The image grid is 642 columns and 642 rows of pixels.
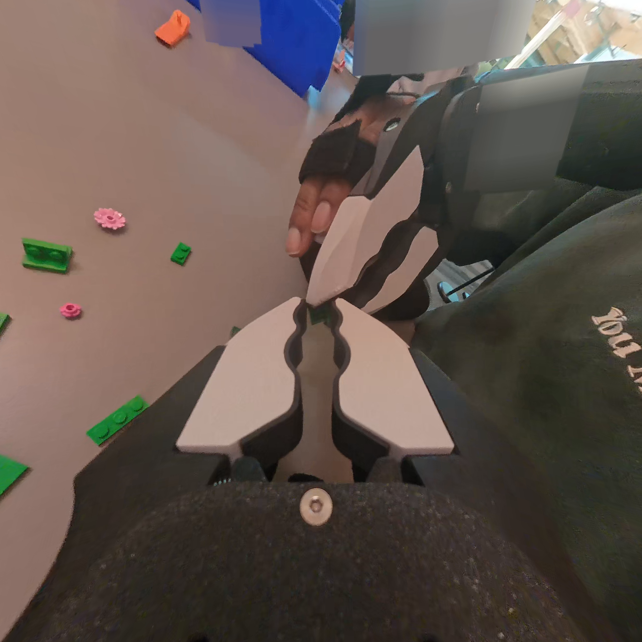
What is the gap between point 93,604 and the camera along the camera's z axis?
3.8 centimetres

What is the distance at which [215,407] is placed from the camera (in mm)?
72

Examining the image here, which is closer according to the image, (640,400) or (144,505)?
(144,505)

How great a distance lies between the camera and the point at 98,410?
0.416ft

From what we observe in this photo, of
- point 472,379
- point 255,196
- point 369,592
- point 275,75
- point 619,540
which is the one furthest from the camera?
point 275,75

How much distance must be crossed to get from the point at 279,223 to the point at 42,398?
0.693ft

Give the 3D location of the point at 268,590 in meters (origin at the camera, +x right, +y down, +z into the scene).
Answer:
(-0.008, 0.040, 0.040)

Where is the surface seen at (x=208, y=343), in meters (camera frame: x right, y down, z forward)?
(-0.072, 0.014, 0.172)

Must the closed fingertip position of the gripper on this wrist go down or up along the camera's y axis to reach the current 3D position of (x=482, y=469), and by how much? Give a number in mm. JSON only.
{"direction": "down", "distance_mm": 42}

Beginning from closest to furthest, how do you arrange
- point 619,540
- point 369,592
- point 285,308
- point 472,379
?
point 369,592 < point 285,308 < point 619,540 < point 472,379

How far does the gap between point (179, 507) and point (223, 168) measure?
27.9cm

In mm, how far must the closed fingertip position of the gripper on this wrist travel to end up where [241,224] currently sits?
137

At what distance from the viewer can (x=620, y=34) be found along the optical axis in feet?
12.148

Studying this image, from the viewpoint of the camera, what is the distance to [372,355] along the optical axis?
91 mm

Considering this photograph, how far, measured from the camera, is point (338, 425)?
0.071 m

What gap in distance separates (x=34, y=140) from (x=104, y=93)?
83 millimetres

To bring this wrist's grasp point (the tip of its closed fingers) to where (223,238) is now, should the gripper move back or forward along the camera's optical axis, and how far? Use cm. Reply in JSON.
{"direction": "forward", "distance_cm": 7.2}

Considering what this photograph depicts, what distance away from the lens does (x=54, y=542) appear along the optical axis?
4.04 inches

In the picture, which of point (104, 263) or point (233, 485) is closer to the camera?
point (233, 485)

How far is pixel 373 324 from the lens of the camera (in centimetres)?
10.7

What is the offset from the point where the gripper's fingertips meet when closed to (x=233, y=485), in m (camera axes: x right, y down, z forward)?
(-0.016, 0.041, -0.092)

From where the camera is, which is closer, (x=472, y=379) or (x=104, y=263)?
(x=104, y=263)

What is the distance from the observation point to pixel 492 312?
238 millimetres

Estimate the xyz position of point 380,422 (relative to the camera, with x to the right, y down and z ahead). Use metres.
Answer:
(0.015, 0.026, 0.069)

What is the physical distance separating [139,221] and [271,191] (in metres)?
0.140

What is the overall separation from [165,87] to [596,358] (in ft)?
1.385

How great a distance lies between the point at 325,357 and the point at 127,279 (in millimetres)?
145
